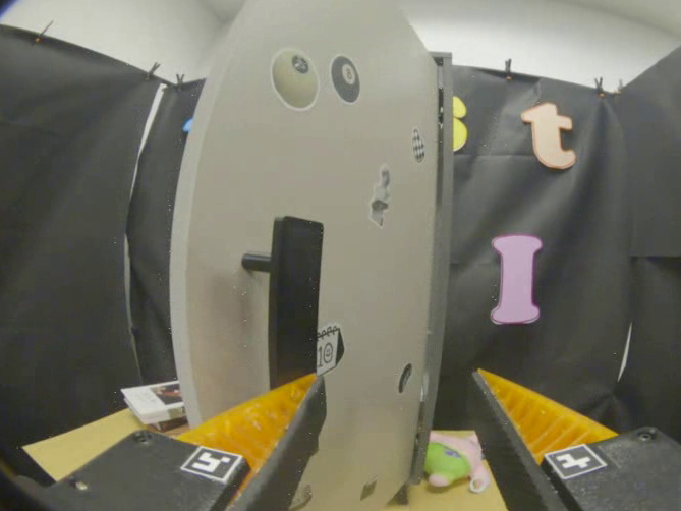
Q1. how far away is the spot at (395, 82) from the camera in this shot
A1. It's about 33.3cm away.

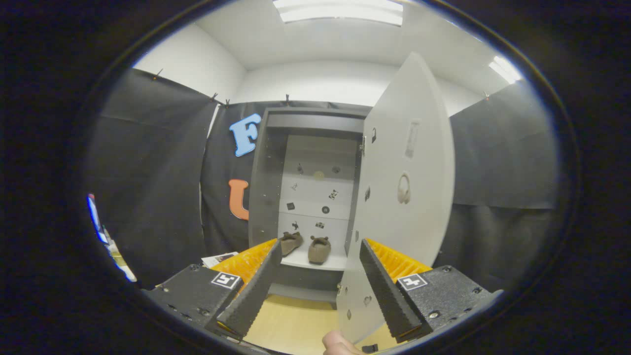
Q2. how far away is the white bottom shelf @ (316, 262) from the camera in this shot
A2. It's about 53.9cm away.

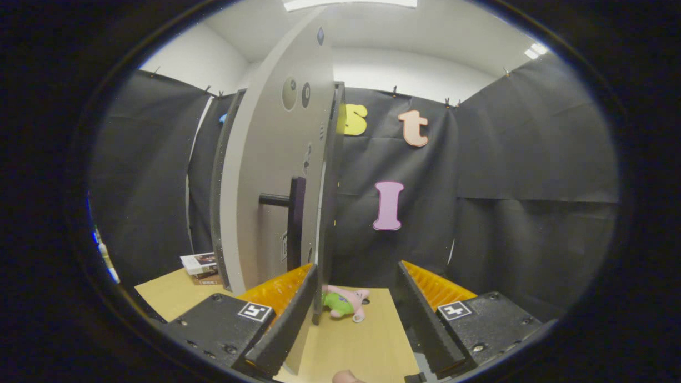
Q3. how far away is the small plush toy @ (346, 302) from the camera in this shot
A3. It's about 62.9cm away.

